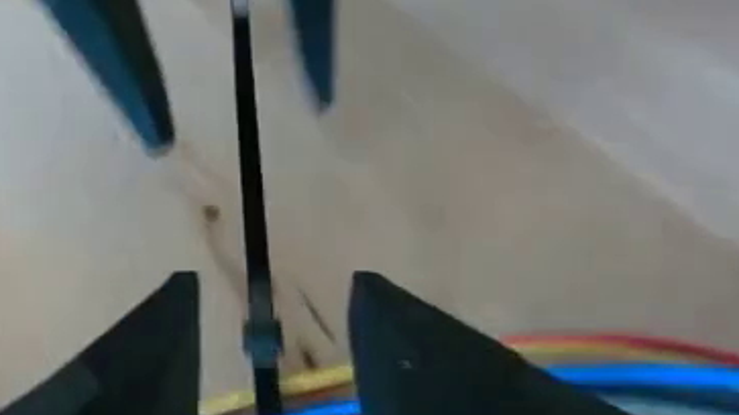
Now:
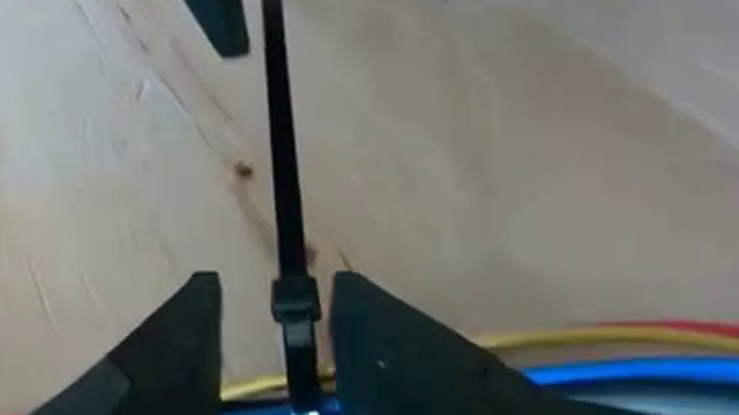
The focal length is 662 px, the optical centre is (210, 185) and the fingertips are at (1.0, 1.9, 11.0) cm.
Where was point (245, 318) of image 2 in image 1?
[218, 346]
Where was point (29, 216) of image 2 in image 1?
[22, 262]
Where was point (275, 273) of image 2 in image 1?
[245, 312]
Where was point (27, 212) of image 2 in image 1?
[20, 258]
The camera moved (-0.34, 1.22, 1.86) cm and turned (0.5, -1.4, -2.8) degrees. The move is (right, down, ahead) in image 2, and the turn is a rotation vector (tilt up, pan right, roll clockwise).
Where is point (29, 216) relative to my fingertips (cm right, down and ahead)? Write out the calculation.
Match in image 1: (22, 262)
Lens distortion: small
Without the rotation = (22, 262) rotated by (-0.5, 1.4, 2.8) degrees = (36, 258)
Disparity in y = 258 - 216 = 42 px
Pixels from centre = 258 - 185 = 73 px
Depth = (focal length * move down - pixels from centre * move ahead) / disparity = (662 * 1.22 - 73 * 1.86) / 42 = (807.64 - 135.78) / 42 = 671.86 / 42 = 16.0 cm
Right of the camera = (x - centre x) * depth / focal length = (29 - 210) * 16.0 / 662 = -4.4 cm
Down from the camera = (y - centre y) * depth / focal length = (216 - 185) * 16.0 / 662 = 0.7 cm
Offset = (right, down, depth) - fingertips = (-4.4, 0.7, 16.0) - (1.0, 1.9, 11.0) = (-5.4, -1.2, 5.0) cm
Between the fingers? no
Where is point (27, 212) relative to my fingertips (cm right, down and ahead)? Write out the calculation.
Match in image 1: (20, 258)
Lens distortion: small
Without the rotation = (20, 258) rotated by (-0.5, 1.4, 2.8) degrees = (34, 254)
Disparity in y = 254 - 212 = 42 px
Pixels from centre = 254 - 185 = 69 px
Depth = (focal length * move down - pixels from centre * move ahead) / disparity = (662 * 1.22 - 69 * 1.86) / 42 = (807.64 - 128.34) / 42 = 679.3 / 42 = 16.2 cm
Right of the camera = (x - centre x) * depth / focal length = (27 - 210) * 16.2 / 662 = -4.5 cm
Down from the camera = (y - centre y) * depth / focal length = (212 - 185) * 16.2 / 662 = 0.7 cm
Offset = (right, down, depth) - fingertips = (-4.5, 0.7, 16.2) - (1.0, 1.9, 11.0) = (-5.5, -1.2, 5.2) cm
Between the fingers? no
